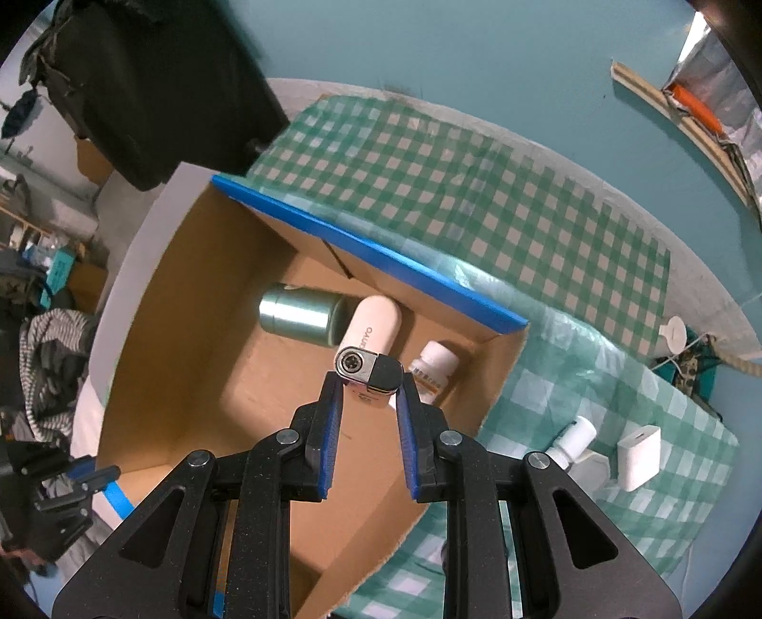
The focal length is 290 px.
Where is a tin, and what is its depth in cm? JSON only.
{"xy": [303, 317], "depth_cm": 21.7}
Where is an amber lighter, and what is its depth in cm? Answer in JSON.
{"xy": [369, 369], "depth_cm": 11.3}
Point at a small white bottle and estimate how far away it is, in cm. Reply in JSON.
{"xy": [574, 441], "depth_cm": 17.8}
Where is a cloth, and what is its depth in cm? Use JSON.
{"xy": [476, 191], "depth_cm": 59.5}
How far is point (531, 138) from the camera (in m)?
0.555
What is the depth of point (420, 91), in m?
0.611
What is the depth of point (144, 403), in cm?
20.1
